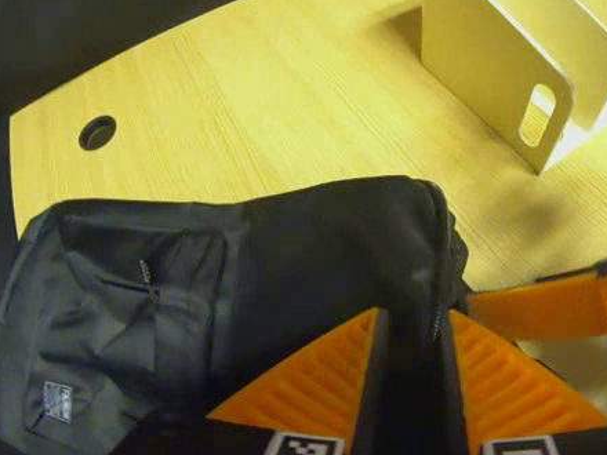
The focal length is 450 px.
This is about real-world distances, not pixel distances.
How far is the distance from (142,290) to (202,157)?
0.197 meters

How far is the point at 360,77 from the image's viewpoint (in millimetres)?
489

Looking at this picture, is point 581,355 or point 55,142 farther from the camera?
point 55,142

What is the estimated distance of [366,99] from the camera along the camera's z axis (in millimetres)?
474

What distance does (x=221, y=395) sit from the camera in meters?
0.299

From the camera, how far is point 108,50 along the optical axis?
562 mm

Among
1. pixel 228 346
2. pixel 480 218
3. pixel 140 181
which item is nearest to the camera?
pixel 228 346

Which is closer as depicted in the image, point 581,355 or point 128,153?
point 581,355

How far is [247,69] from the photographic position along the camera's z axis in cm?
52.5

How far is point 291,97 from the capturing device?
19.40 inches

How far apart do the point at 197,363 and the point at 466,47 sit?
0.400m

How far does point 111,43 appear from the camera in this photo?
0.552 meters

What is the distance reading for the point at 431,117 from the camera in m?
0.449

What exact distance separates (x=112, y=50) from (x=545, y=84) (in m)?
0.580

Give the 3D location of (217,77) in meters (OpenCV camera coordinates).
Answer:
(-0.117, -0.209, 0.528)

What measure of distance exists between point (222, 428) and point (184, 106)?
0.504 metres

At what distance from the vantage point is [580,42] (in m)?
0.318

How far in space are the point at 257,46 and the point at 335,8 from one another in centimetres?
13.2

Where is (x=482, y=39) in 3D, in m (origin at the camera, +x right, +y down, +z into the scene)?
(0.159, -0.193, 0.342)

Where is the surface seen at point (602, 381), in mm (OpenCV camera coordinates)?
(246, 171, 305)

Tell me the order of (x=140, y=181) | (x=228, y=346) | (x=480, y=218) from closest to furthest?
1. (x=228, y=346)
2. (x=480, y=218)
3. (x=140, y=181)

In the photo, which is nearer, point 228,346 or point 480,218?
point 228,346

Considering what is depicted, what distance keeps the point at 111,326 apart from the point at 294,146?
0.276m
